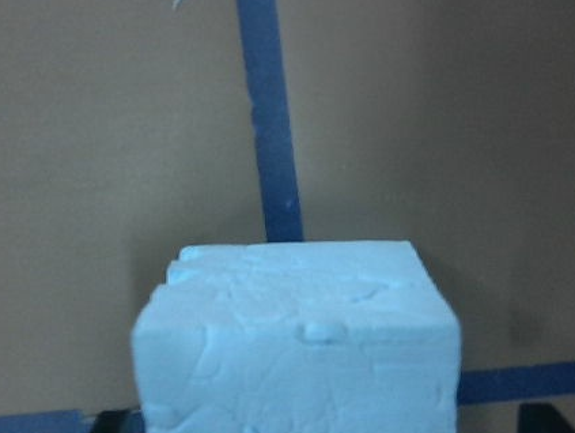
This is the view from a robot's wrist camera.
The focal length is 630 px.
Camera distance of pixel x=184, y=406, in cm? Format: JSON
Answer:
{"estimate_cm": 12}
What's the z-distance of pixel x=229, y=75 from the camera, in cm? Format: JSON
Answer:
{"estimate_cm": 16}
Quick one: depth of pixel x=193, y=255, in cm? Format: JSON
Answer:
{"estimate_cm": 16}
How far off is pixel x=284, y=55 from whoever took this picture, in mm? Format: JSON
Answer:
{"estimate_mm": 161}
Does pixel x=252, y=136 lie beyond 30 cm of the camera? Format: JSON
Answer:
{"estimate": false}
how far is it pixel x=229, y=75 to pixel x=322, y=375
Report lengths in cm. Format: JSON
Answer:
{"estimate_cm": 8}
